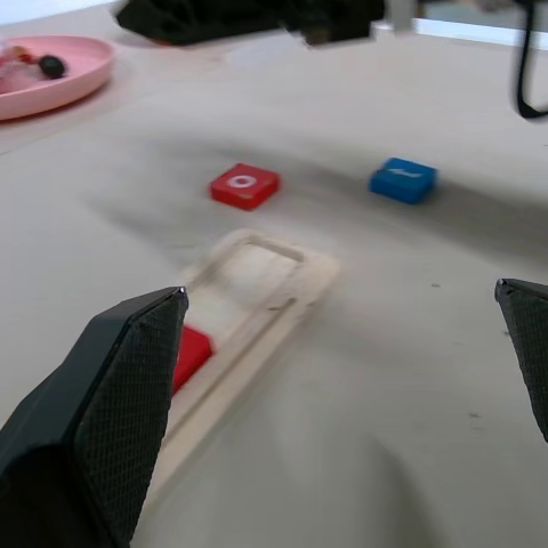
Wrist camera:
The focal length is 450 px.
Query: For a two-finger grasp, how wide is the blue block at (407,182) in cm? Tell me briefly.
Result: Somewhere near 3.5 centimeters.
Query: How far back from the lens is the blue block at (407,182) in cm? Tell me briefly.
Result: Somewhere near 25.5 centimeters.
